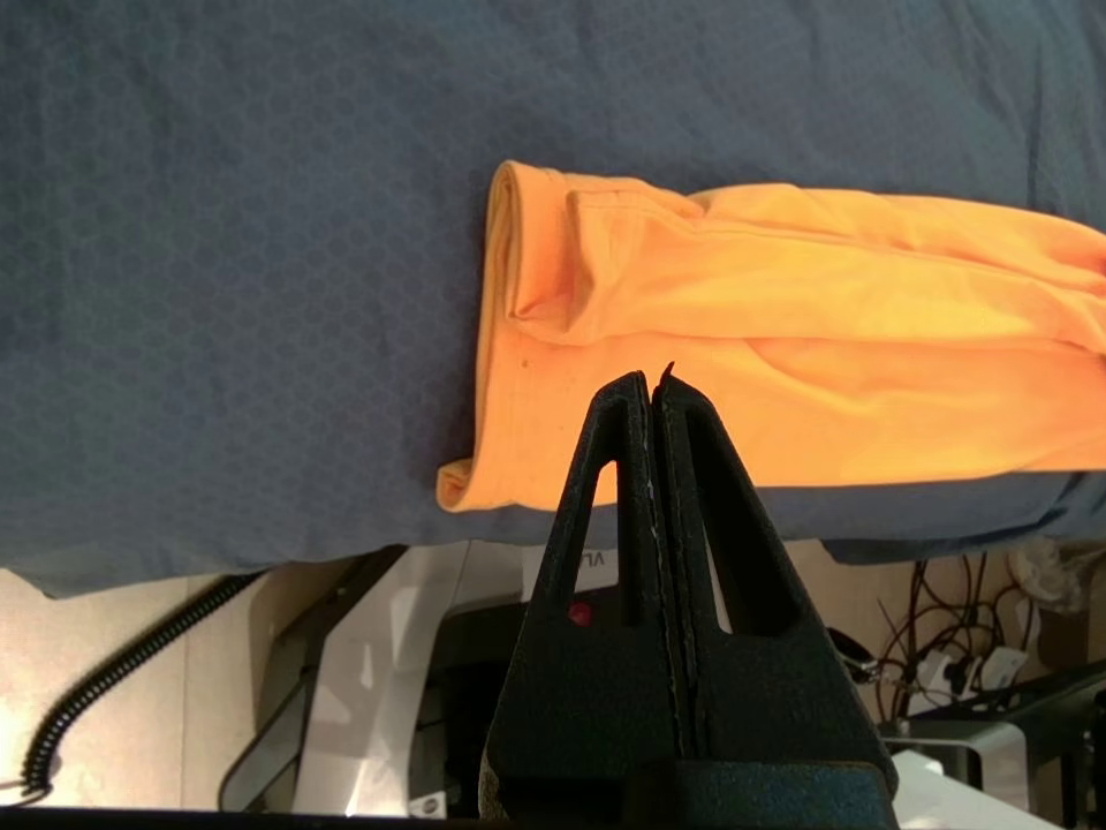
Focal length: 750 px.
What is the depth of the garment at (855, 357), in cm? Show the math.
Physical size ≈ 14.2 cm
Opposite edges: (846, 483), (869, 194)
Size in the image = √((869 − 846)² + (483 − 194)²) = 290 px
Distance from the camera = focal length × physical size / size in the image = 750 × 14.2 / 290 = 36.7 cm
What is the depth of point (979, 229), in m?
0.399
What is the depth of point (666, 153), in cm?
30.4
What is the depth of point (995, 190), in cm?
41.7
